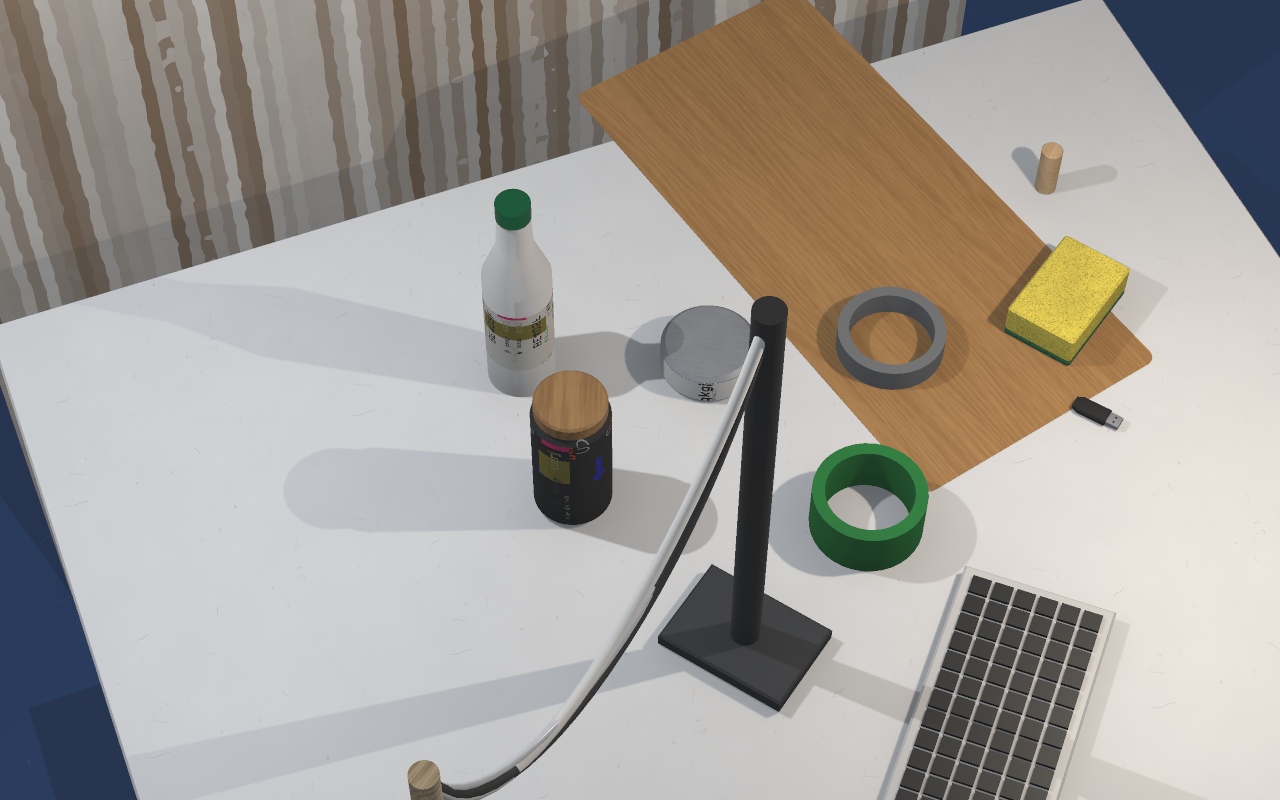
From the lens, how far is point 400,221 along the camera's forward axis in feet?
7.824

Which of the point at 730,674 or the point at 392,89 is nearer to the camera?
the point at 730,674

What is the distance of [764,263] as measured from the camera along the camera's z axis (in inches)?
92.84

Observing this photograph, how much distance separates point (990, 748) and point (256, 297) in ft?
2.545

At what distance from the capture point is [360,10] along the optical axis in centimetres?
255.4

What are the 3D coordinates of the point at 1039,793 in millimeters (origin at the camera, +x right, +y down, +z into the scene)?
(314, 309, 2034)

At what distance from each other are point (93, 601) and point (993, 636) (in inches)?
29.30

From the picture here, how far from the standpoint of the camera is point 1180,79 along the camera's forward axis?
364.5cm

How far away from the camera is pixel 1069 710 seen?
6.812 ft

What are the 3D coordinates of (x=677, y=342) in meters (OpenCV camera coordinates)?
(0.033, -0.050, 2.263)

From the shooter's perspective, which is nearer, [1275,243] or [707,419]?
[707,419]

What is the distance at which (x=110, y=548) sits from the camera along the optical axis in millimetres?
2180

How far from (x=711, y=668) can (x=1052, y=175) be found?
0.602m

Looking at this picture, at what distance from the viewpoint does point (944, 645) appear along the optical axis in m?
2.114

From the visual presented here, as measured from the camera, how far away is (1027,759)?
6.731 feet

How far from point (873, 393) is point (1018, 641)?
28.0 centimetres

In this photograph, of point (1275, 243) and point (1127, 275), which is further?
point (1275, 243)
